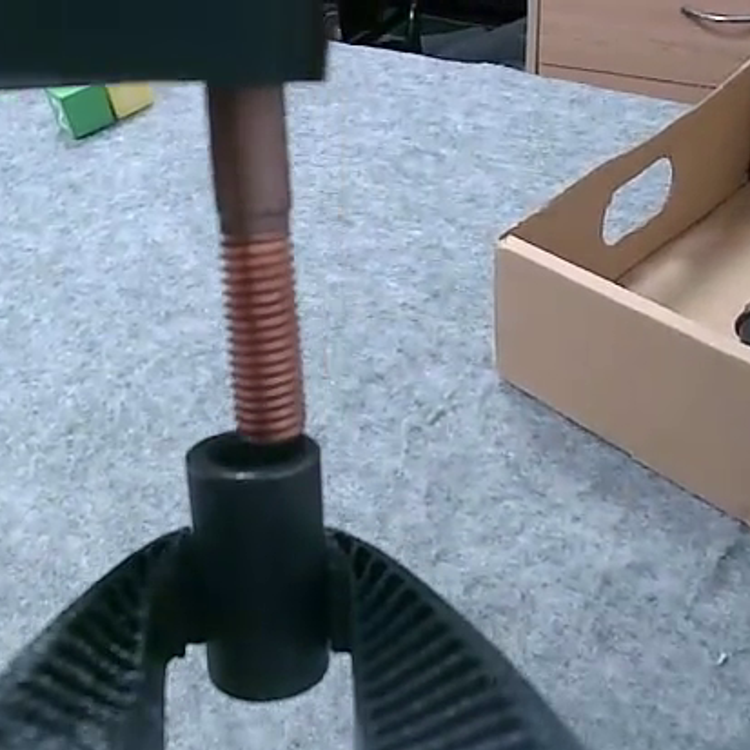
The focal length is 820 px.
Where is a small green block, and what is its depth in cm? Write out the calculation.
Position in the image: (82, 109)
Opposite edges: (56, 116), (108, 98)
Size in pixels = √((108 - 56)² + (116 - 98)²) = 55 px
True size ≈ 3.3 cm
Depth = focal length · true size / size in pixels = 820 · 3.3 / 55 = 49.2 cm
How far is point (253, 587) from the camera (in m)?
0.117
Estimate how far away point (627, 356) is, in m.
0.250
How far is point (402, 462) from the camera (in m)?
0.294
